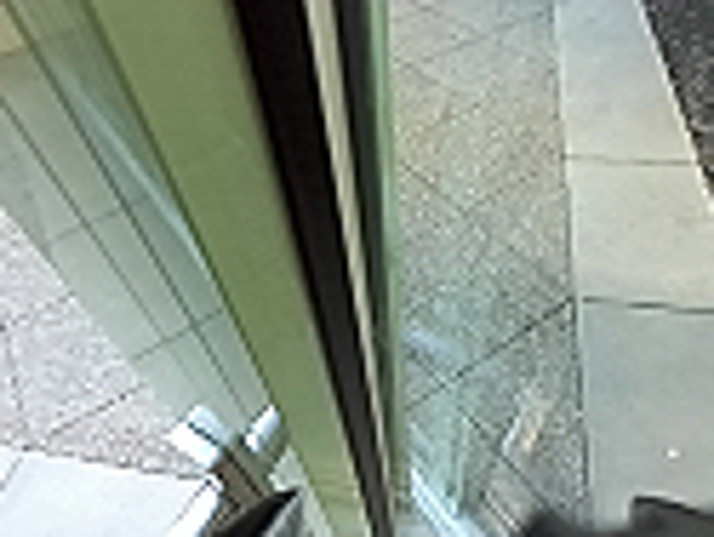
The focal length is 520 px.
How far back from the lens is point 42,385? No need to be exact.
approximately 161cm
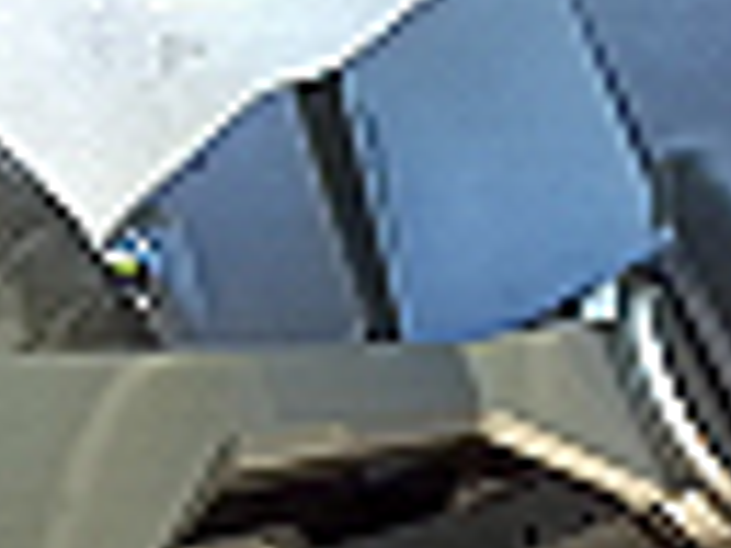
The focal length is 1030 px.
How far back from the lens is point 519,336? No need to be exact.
approximately 36cm
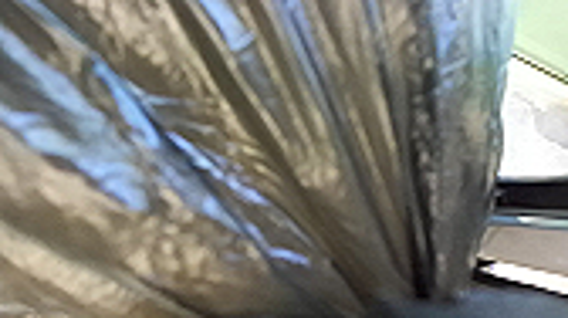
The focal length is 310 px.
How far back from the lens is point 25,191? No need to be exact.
approximately 9cm
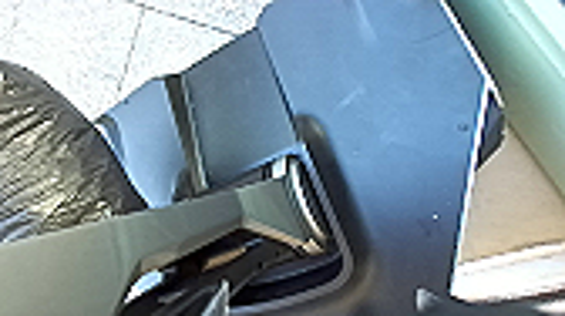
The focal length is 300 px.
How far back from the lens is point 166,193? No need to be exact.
approximately 52cm
